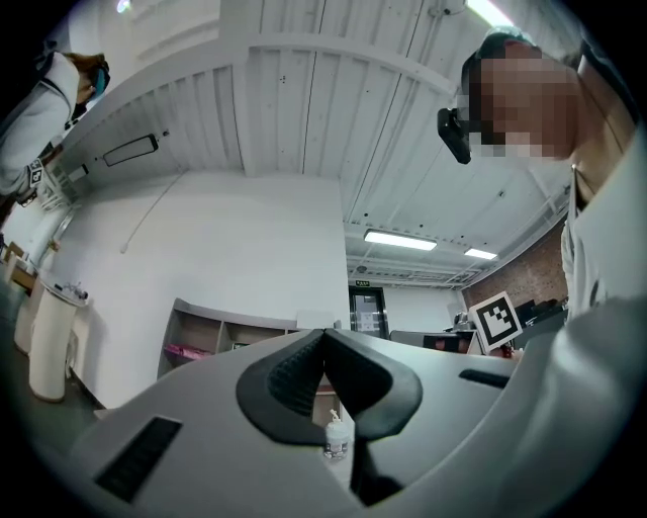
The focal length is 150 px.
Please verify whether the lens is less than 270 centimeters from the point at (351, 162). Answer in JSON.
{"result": true}
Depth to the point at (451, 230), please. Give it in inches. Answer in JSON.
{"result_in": 90.7}
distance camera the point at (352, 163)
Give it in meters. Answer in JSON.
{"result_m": 1.550}
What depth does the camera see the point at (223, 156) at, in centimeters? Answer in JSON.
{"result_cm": 140.4}
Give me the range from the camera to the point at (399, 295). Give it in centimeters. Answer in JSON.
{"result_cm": 378.7}
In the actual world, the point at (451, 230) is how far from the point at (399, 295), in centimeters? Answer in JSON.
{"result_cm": 215.8}
